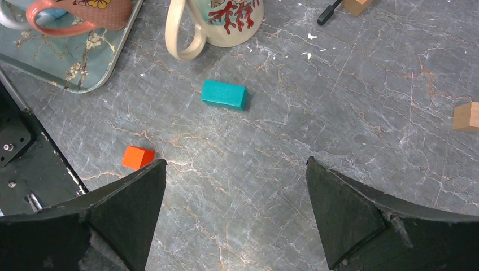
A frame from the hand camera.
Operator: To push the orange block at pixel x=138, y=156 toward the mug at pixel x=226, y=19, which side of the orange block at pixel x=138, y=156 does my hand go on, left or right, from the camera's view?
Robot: left
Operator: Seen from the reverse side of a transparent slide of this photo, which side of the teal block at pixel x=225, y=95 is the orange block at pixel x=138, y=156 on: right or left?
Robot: right
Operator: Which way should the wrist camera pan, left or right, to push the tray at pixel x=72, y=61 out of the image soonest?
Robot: right
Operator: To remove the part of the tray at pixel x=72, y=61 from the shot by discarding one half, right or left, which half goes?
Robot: left
